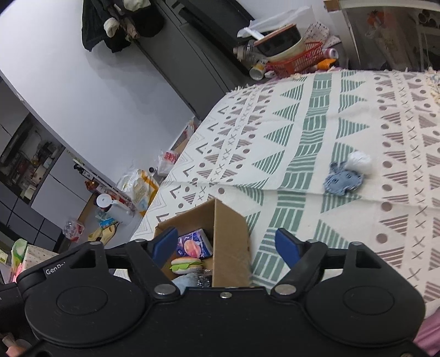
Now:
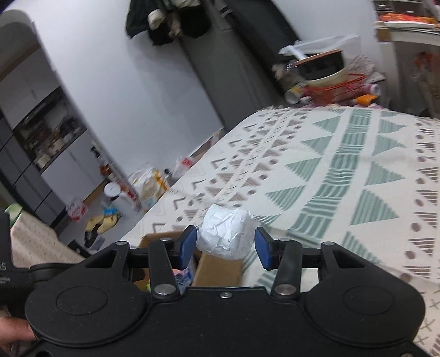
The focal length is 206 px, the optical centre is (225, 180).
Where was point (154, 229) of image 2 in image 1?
[160, 221]
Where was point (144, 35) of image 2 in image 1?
[102, 45]
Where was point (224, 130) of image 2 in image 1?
[196, 117]
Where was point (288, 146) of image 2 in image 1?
[262, 119]
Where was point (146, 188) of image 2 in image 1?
[136, 191]
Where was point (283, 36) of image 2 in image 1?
[238, 19]
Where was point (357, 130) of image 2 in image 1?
[321, 93]
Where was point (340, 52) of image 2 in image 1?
[295, 26]
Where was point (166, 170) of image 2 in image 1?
[151, 169]
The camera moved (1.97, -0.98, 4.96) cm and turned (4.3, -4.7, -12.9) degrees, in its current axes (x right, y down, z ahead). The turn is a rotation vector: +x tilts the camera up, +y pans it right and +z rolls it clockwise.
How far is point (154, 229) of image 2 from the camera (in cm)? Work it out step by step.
Match in image 1: (160, 221)
Lens distortion: too large to triangulate
Depth ≈ 47.6 cm
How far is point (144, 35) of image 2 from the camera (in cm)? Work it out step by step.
Match in image 1: (102, 45)
Lens distortion: too large to triangulate
Depth ≈ 113.1 cm
